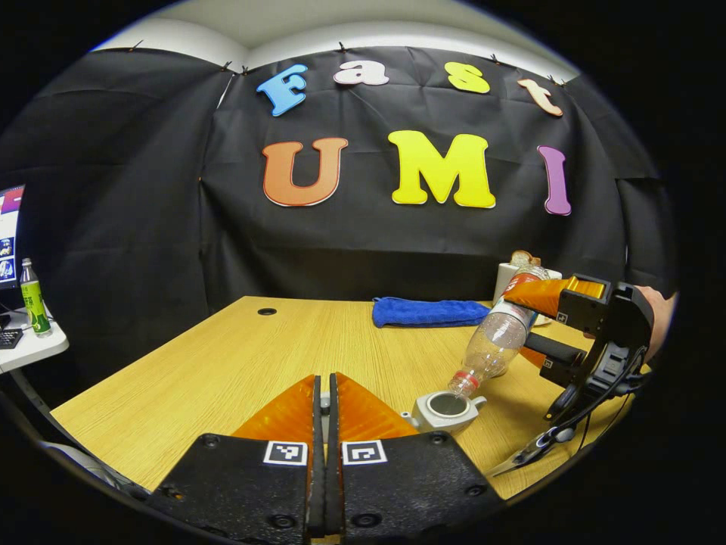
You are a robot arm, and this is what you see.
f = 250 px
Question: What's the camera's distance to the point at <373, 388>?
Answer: 311 mm

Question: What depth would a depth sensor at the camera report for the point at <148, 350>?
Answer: 496 mm

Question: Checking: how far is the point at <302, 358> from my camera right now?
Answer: 383 mm

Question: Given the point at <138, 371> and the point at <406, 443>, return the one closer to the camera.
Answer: the point at <406, 443>

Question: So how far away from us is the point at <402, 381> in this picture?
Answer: 329 mm

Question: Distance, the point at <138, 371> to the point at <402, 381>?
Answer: 425 mm

